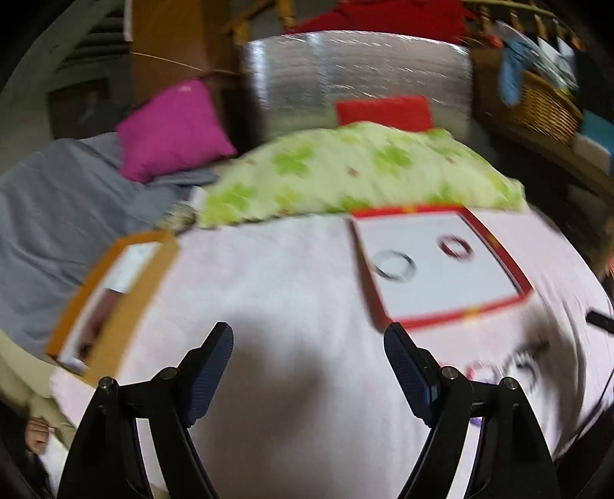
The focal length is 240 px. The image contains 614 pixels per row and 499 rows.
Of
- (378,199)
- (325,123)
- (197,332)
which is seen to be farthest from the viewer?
(325,123)

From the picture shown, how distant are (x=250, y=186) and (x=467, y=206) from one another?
528 mm

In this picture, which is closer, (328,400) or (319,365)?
(328,400)

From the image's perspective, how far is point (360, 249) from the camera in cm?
39.8

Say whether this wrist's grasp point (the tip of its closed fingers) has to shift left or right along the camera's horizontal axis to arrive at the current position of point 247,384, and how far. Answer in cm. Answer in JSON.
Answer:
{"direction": "left", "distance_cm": 6.7}

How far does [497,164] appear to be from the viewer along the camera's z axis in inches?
32.63

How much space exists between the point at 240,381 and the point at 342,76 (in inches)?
42.14

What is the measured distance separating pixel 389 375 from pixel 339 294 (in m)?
0.135

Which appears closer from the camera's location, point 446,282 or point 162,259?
point 446,282

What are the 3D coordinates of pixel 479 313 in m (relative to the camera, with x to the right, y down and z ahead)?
(0.233, 0.067, 0.249)

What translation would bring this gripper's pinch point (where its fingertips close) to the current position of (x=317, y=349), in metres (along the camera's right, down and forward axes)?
(0.014, 0.067, 0.136)

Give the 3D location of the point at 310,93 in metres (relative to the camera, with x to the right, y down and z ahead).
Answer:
(0.017, -0.724, 0.812)

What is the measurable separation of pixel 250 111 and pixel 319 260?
882 mm

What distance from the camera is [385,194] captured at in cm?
46.8

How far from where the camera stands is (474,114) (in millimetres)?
699

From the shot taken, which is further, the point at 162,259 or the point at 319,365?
the point at 162,259

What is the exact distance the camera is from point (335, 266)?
374mm

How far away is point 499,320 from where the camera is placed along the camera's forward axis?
0.244 m

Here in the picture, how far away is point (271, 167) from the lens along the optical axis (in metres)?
0.506

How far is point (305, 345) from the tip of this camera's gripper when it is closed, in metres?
0.155

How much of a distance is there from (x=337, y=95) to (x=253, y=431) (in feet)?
3.587

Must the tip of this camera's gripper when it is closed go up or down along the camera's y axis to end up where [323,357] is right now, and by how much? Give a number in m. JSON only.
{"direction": "down", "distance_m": 0.074}

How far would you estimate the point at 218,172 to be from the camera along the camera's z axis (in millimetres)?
647

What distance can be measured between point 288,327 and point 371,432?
0.166 m

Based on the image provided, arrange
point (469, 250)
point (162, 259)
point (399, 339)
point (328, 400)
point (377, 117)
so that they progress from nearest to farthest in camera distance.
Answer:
1. point (399, 339)
2. point (328, 400)
3. point (469, 250)
4. point (162, 259)
5. point (377, 117)

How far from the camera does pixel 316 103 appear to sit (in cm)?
84.2

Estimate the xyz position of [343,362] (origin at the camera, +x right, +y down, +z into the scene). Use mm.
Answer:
(42, 113, 250)
